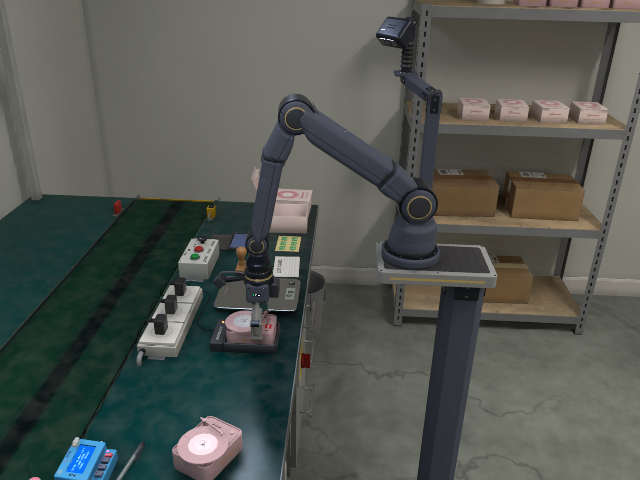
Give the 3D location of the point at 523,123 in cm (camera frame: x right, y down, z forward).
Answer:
(84.3, -48.3, 246.4)

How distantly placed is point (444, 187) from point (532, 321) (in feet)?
2.592

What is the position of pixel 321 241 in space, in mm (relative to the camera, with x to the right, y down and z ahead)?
(8, 8, 3140)

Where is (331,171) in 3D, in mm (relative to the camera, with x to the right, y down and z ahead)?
(57, -342, 2969)

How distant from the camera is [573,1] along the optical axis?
7.495 ft

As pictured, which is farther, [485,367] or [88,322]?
[485,367]

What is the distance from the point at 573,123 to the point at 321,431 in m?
1.619

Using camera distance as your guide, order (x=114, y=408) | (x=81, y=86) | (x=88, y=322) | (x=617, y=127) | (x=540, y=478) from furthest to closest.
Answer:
(x=81, y=86), (x=617, y=127), (x=540, y=478), (x=88, y=322), (x=114, y=408)

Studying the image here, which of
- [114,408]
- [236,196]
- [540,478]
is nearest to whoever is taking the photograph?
[114,408]

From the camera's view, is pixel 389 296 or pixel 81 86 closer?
pixel 81 86

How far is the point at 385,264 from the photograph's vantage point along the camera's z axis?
1.329m

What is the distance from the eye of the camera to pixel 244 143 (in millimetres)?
2929

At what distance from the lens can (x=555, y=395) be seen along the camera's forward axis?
244.2cm

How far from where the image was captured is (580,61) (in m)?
2.685

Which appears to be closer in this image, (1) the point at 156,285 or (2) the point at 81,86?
(1) the point at 156,285

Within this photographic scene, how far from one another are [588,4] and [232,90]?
1.554 metres

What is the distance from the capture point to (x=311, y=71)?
2.763 metres

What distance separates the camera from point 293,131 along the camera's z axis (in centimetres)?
119.0

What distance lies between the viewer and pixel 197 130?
2912 mm

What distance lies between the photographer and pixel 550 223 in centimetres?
265.9

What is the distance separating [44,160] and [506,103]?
6.287ft

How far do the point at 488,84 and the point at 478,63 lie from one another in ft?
0.359

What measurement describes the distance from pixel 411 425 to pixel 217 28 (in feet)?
6.252
